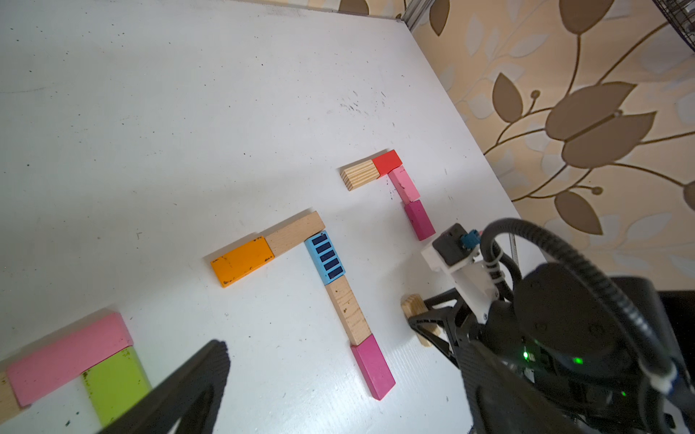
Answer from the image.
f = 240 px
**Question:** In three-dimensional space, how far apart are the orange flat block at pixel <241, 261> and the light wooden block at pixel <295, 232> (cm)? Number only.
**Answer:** 7

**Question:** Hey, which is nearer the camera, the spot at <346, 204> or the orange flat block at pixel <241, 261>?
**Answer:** orange flat block at pixel <241, 261>

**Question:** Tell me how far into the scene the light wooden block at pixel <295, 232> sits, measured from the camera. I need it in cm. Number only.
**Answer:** 29

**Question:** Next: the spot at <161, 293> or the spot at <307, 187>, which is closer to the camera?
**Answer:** spot at <161, 293>

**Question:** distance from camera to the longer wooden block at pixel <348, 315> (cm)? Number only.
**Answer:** 29

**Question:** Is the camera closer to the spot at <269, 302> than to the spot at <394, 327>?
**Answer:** Yes

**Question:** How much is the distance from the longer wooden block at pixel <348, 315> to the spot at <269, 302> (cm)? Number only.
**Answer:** 9

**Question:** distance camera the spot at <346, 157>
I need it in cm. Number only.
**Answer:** 39

